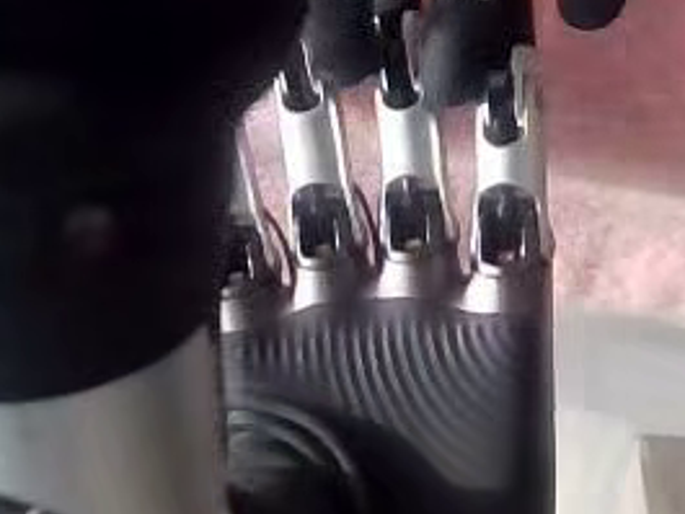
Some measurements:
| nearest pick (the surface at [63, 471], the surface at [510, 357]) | The surface at [63, 471]. |
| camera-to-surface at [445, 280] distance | 16.8cm. |
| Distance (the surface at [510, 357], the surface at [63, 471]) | 11.2cm. |
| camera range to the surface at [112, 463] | 6.5cm. |
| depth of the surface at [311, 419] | 16.3cm. |
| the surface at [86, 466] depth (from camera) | 6.4cm. |
